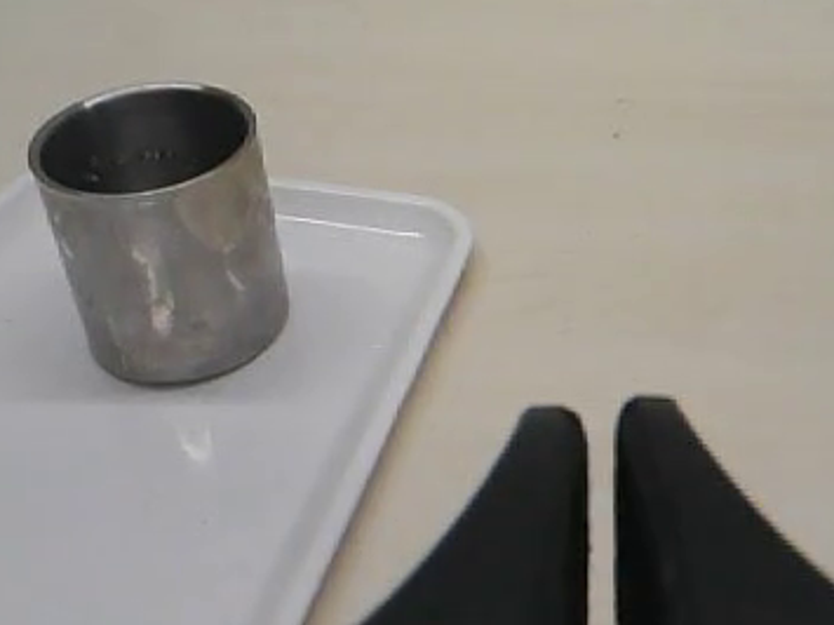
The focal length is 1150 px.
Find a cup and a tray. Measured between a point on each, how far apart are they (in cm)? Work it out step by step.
Cup: pixel (193, 191), depth ≈ 36.3 cm
Tray: pixel (69, 562), depth ≈ 33.7 cm
Difference across the image ≈ 11.1 cm
Depth difference = 36.3 − 33.7 = 2.6 cm
Total distance = √(difference across the image² + depth difference²) = √(11.1² + 2.6²) = 11.4 cm
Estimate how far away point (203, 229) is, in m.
0.372
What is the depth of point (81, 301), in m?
0.385
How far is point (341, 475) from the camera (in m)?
0.364
